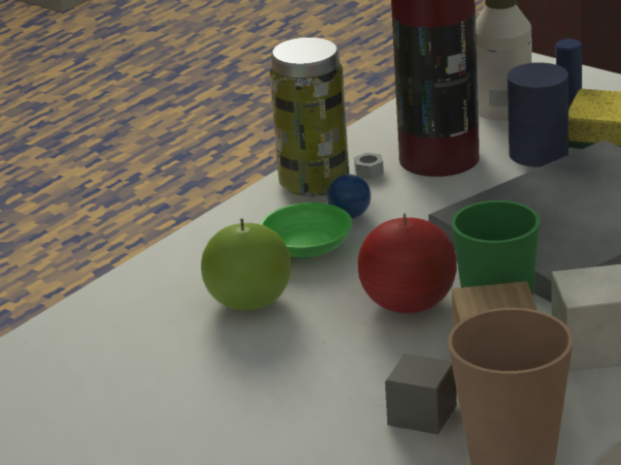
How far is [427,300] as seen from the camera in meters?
1.648

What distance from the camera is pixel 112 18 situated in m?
4.463

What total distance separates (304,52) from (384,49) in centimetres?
240.8

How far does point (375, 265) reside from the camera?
164.2 centimetres

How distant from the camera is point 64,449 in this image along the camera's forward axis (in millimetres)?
1536

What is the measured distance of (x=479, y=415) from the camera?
4.702 ft

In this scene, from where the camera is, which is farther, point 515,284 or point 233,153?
point 233,153

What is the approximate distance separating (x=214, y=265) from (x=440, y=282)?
184 millimetres

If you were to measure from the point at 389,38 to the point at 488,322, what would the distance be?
283.4cm

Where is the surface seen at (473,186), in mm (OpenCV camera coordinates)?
(149, -42, 1868)

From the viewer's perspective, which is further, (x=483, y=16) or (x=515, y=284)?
(x=483, y=16)

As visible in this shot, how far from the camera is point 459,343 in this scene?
146.1 centimetres

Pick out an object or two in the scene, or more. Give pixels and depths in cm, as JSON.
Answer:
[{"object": "bowl", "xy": [310, 228], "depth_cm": 180.7}, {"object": "nut", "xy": [369, 166], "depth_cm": 188.8}]

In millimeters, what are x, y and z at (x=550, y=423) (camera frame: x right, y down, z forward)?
(170, 135, 1440)

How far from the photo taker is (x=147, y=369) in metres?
1.628

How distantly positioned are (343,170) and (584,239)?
25.7cm

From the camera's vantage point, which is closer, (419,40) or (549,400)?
(549,400)

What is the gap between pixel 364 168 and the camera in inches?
74.45
